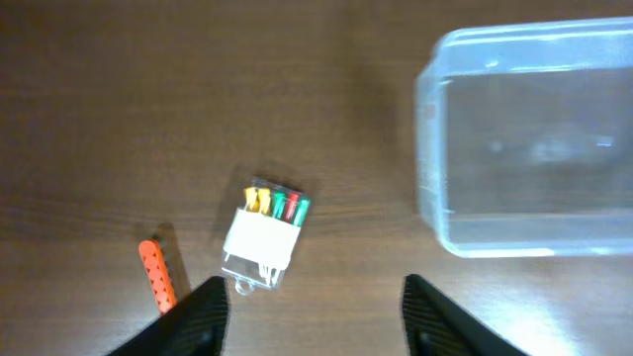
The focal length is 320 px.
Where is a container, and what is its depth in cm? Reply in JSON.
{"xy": [524, 110], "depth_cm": 35.0}
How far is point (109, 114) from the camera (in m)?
0.36
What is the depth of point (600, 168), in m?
0.35
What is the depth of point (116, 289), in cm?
37.8
